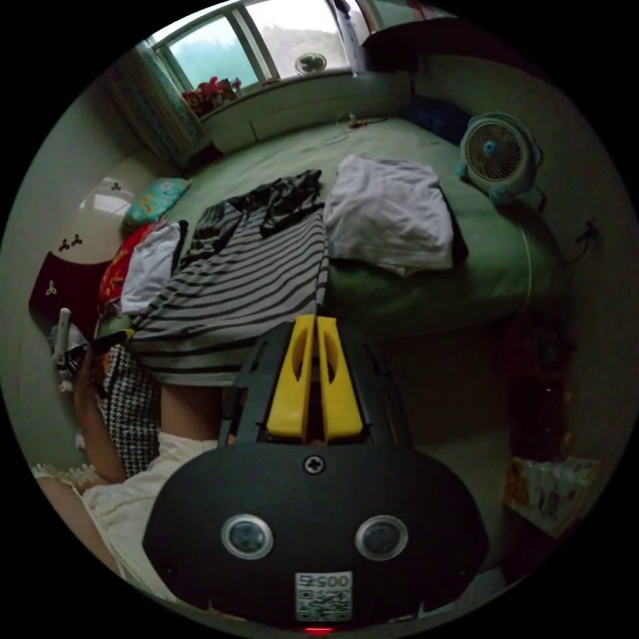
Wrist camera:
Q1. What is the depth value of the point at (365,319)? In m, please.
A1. Estimated at 0.445 m.

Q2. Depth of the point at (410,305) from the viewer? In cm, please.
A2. Somewhere near 41.0 cm.

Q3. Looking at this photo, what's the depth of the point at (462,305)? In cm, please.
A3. Somewhere near 38.7 cm.

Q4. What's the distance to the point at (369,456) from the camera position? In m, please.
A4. It's about 0.046 m away.

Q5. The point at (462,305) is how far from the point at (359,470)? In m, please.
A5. Approximately 0.493 m.

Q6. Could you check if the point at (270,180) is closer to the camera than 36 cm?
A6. no

